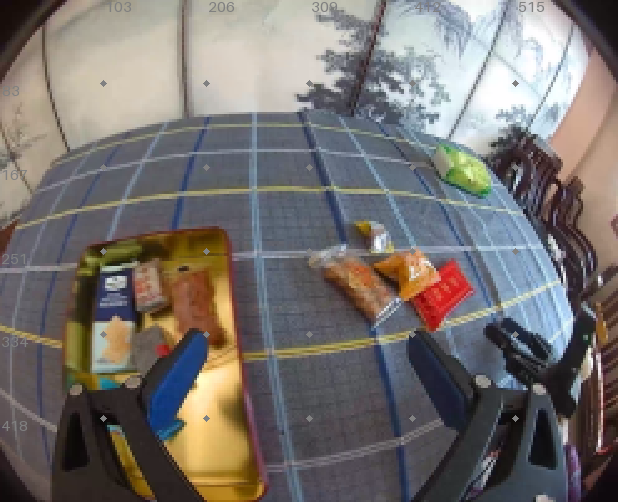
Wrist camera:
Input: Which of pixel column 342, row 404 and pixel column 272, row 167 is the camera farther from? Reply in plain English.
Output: The more distant is pixel column 272, row 167.
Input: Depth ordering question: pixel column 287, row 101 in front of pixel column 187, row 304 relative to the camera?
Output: No
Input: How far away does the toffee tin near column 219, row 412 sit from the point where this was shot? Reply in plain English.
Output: 6.7 in, roughly.
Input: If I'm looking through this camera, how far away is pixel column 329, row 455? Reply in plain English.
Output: 6.4 in.
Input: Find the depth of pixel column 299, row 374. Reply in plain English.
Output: The depth is 7.9 in.
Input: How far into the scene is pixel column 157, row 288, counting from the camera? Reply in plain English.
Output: It's about 7.7 in away.
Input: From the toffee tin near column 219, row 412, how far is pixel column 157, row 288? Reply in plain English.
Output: Just about 5.1 in.
